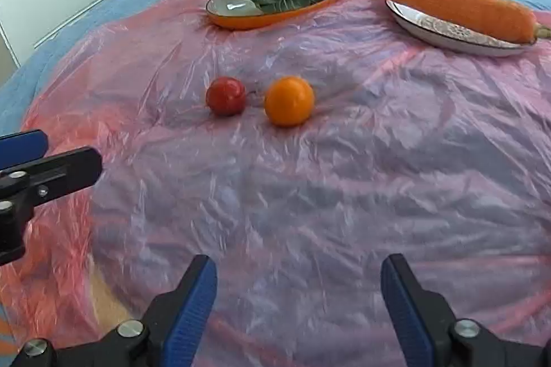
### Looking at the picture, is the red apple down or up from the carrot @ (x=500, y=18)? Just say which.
down

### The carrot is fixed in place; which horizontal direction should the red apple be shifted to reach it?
right

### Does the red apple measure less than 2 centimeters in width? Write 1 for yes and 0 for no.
0

